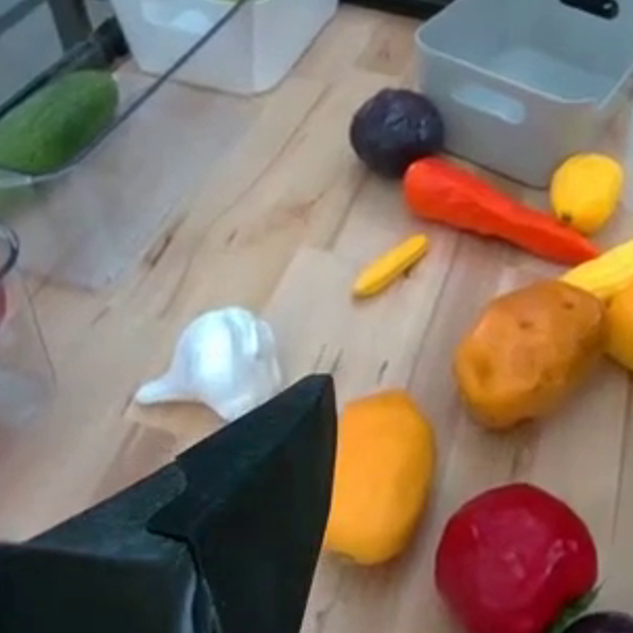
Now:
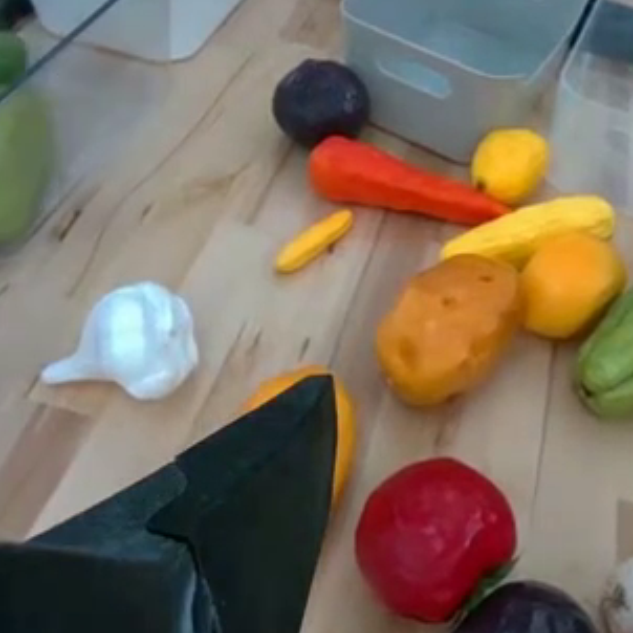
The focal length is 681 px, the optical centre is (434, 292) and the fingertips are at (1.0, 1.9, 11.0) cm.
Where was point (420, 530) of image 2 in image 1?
[500, 557]
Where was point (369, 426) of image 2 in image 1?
[446, 450]
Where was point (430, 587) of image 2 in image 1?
[511, 615]
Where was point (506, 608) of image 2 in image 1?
out of view
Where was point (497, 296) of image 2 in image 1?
[578, 323]
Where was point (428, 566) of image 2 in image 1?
[509, 593]
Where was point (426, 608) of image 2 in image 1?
out of view
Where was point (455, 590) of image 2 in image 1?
[537, 618]
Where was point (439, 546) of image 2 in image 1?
[519, 572]
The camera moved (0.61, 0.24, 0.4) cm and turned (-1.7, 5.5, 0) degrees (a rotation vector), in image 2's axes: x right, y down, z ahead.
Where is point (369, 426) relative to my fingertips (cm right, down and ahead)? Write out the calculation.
Match in image 1: (446, 450)
Lens distortion: small
Corrected for the turn = (446, 450) rotated by (1.7, -5.5, 0) degrees = (381, 429)
Shift in x = 381 - 369 = 12 px
Pixels from centre = 381 - 434 = -53 px
Depth = (focal length × move right - pixels from centre × move ahead) / shift = (681 × 0.61 - (-53) × 0.4) / 12 = (415.41 - (-21.2)) / 12 = 436.61 / 12 = 36.4 cm
Right of the camera = (x - centre x) × depth / focal length = (369 - 434) × 36.4 / 681 = -3.5 cm
Down from the camera = (y - centre y) × depth / focal length = (426 - 292) × 36.4 / 681 = 7.2 cm
Offset = (right, down, depth) - fingertips = (-3.5, 7.2, 36.4) - (1.0, 1.9, 11.0) = (-4.5, 5.3, 25.4) cm
Is that point where the fingertips would close? no
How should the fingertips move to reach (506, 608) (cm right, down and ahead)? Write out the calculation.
Match in image 1: out of view, so can't triangulate
Depth ≈ 25.5 cm
Right of the camera = (x - centre x) × depth / focal length = (506 - 434) × 25.5 / 681 = 2.7 cm
Down from the camera = (y - centre y) × depth / focal length = (608 - 292) × 25.5 / 681 = 11.8 cm
Offset = (right, down, depth) - fingertips = (2.7, 11.8, 25.5) - (1.0, 1.9, 11.0) = (1.7, 9.9, 14.5) cm
Is that point where the fingertips would close? no
